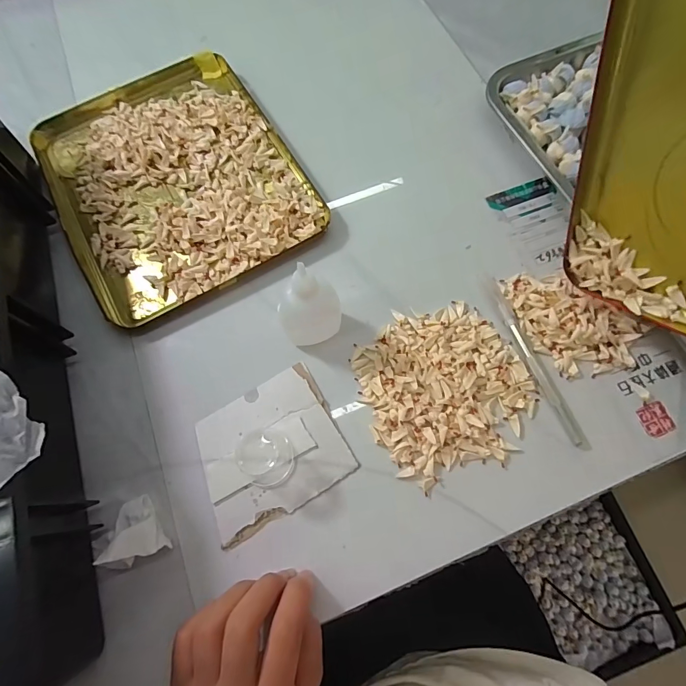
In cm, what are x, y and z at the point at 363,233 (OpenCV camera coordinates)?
(1.8, -9.7, 35.0)

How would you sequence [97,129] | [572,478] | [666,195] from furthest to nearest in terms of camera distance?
[97,129] > [572,478] > [666,195]

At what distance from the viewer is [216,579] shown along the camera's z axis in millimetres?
259

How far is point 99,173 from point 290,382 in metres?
0.26

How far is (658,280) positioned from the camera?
0.27m

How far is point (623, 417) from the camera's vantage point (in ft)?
0.97

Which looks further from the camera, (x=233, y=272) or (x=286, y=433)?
(x=233, y=272)

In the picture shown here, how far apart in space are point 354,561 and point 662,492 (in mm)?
1124

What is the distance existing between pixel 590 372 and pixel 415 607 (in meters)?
0.40

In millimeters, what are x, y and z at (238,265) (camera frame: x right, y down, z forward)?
(-86, -64, 327)

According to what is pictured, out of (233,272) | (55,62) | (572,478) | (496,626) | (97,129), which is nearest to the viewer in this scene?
(572,478)

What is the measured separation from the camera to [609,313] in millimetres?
309

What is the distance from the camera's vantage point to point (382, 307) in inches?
12.81

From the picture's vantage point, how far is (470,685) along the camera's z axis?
1.065 ft

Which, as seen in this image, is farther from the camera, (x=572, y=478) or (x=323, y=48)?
(x=323, y=48)

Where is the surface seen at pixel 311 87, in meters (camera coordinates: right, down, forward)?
(-0.034, -0.274, 0.427)

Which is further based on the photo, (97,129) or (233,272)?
(97,129)

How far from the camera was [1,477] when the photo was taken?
0.18 m

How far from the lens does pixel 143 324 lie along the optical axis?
0.32 m

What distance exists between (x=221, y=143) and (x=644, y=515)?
127.5cm

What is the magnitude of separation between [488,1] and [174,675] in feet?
2.13

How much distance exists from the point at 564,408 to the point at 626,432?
49 millimetres

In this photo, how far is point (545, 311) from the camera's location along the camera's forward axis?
1.017 ft
